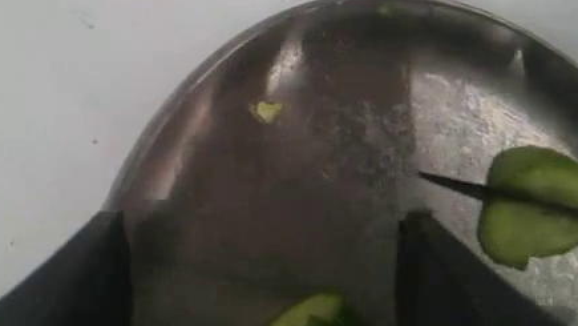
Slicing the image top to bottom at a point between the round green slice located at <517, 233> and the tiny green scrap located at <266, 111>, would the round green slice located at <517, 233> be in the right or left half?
right
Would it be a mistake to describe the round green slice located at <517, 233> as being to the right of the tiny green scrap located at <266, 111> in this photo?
no
